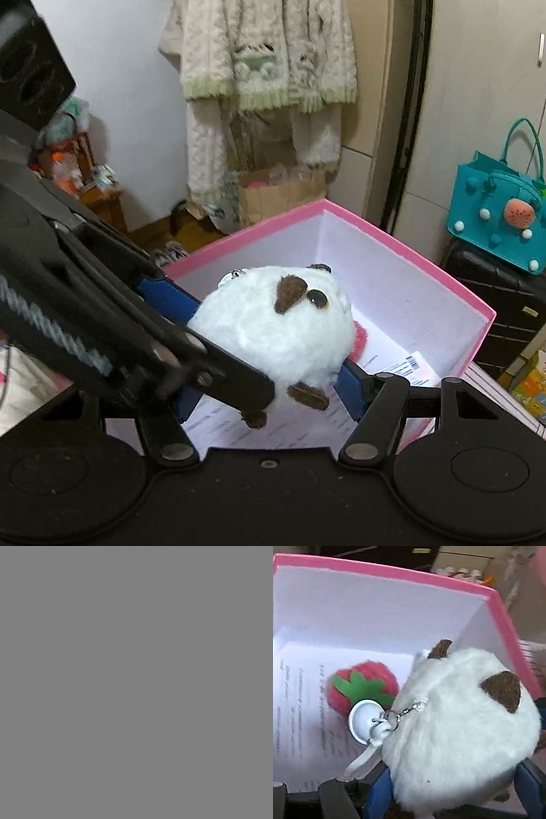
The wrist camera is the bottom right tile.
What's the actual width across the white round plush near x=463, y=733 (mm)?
around 60 mm

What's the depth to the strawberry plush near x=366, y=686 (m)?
around 0.266 m

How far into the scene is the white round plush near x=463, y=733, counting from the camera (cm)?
around 12.9 cm

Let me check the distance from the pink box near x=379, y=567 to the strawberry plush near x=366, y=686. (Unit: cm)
around 10.0 cm

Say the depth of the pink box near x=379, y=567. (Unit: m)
around 0.255 m

